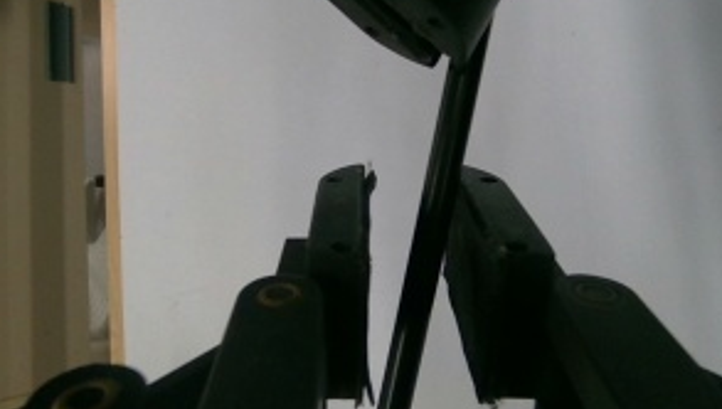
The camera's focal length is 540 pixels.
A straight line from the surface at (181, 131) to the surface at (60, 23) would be 132 cm long.
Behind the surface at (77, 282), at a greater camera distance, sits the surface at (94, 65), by 60 cm.
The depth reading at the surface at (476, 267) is 8 cm.
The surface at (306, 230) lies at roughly 27 cm from the camera.
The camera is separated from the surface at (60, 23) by 140 cm.
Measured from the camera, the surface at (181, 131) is 37 cm away.
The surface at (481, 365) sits 8 cm from the camera.
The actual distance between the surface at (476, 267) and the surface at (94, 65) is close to 223 cm.
